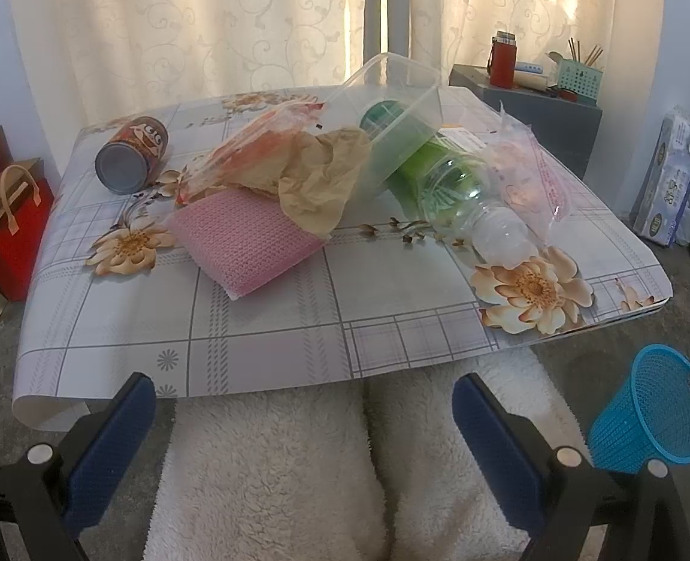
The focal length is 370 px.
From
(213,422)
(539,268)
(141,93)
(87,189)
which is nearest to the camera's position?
(213,422)

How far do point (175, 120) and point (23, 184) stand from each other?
0.717 m

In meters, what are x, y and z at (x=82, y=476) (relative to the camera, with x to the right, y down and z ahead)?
(-0.055, 0.043, 0.056)

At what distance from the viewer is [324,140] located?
0.810 ft

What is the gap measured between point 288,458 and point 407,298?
0.130 meters

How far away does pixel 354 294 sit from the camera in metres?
0.251

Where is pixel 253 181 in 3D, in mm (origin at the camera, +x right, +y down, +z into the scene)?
(-63, -70, 246)

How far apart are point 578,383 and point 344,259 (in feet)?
2.355

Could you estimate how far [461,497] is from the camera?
7.12 inches

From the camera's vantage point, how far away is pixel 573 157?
1133 millimetres

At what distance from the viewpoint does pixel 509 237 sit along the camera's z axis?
10.68 inches

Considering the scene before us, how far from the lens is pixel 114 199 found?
34.2 cm

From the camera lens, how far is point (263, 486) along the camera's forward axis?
0.170 m

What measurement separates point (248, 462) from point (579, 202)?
16.41 inches

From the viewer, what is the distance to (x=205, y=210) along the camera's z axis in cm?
23.5

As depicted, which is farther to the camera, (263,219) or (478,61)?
(478,61)

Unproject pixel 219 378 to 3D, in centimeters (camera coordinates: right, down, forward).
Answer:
(-7.2, 5.7, 20.0)

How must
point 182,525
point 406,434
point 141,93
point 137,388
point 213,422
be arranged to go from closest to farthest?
1. point 137,388
2. point 182,525
3. point 213,422
4. point 406,434
5. point 141,93

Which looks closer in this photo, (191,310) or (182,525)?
(182,525)

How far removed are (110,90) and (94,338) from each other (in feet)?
3.947

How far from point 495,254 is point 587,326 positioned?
9.5 centimetres

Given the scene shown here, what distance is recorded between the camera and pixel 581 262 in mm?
282

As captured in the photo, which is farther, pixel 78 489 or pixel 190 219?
pixel 190 219
